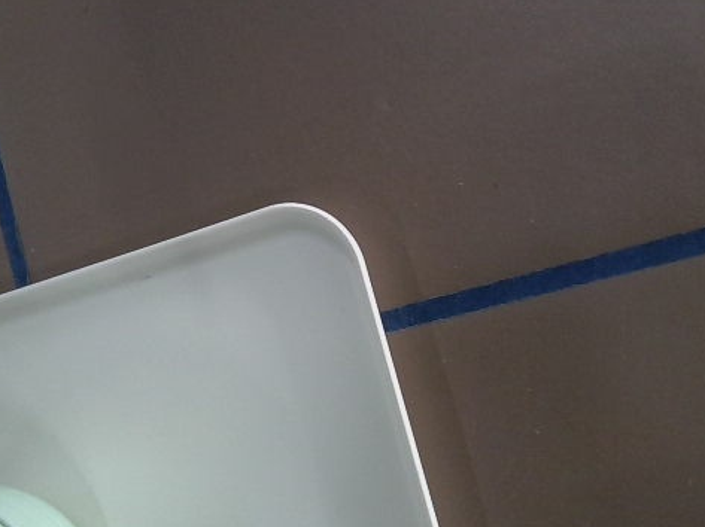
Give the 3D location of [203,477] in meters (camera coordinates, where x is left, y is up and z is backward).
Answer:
(0.070, -0.100, -0.323)

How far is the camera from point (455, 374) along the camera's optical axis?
29.3cm

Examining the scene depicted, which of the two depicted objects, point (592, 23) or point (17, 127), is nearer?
point (592, 23)

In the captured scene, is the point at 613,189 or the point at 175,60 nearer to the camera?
the point at 613,189

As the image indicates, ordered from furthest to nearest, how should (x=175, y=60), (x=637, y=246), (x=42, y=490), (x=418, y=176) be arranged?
(x=42, y=490)
(x=175, y=60)
(x=418, y=176)
(x=637, y=246)

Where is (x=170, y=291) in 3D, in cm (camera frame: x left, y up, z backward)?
(8.6, -1.3, -32.6)

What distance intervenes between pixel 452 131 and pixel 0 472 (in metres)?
0.283

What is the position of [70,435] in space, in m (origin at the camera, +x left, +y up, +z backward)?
(0.140, -0.085, -0.341)

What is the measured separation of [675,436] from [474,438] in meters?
0.077

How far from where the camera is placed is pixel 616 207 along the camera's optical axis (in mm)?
275

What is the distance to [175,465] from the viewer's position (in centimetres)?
32.6

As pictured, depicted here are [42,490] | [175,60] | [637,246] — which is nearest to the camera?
[637,246]

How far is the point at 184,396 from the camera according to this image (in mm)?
325

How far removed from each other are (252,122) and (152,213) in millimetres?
66

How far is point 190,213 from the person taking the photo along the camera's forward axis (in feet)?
1.063

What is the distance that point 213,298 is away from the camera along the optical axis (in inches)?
12.60

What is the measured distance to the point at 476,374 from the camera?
0.291 m

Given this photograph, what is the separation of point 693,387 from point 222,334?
0.198m

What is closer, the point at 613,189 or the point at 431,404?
the point at 613,189

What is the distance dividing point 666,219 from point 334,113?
5.65 inches

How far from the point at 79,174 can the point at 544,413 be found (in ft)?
0.804

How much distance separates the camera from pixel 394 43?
0.297 meters

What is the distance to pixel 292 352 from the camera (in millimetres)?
310
